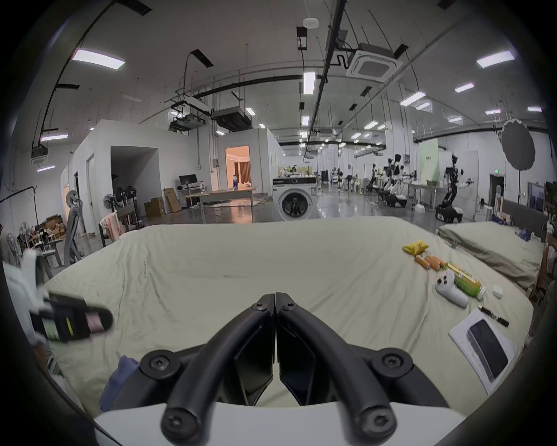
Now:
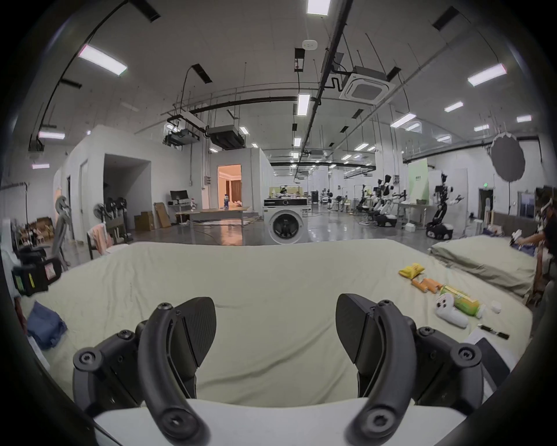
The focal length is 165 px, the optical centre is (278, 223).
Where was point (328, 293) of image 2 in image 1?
[331, 266]
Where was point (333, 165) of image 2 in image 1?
[343, 144]
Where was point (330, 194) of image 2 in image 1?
[340, 173]
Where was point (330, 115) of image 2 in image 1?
[338, 93]
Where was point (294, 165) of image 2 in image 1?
[303, 145]
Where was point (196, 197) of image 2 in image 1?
[206, 180]
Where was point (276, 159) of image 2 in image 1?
[284, 139]
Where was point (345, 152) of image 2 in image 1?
[354, 131]
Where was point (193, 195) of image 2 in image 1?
[202, 178]
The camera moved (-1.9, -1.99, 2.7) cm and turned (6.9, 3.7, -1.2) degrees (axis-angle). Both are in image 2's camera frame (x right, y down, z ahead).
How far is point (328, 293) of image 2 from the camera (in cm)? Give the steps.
Same point in image 1: (331, 266)
Lens distortion: too large to triangulate
Depth ≈ 47.7 cm
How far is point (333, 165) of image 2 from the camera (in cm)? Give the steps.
Same point in image 1: (343, 144)
Lens distortion: too large to triangulate
Depth ≈ 765.4 cm
